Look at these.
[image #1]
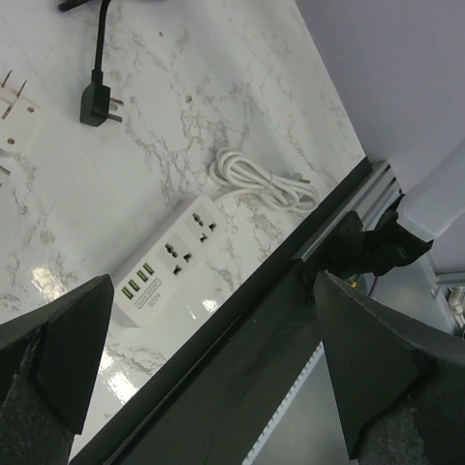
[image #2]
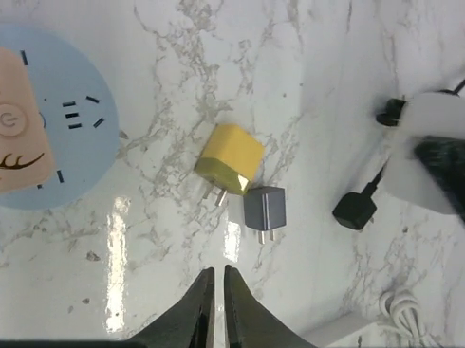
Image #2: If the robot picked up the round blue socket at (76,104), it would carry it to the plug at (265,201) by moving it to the right in the frame.
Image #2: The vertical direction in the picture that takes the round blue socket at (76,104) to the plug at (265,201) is down.
